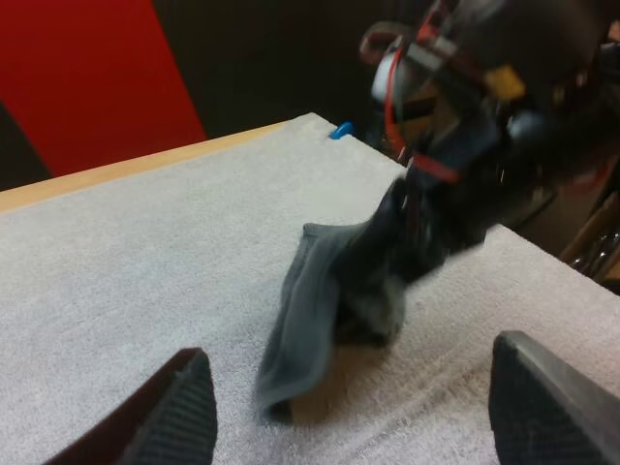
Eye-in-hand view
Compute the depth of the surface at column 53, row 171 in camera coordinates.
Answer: 41.0 in
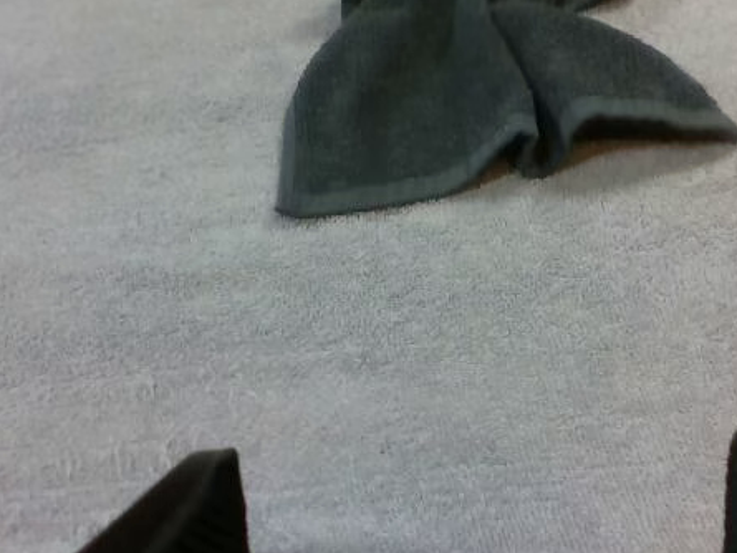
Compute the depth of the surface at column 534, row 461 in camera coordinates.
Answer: 14.3 in
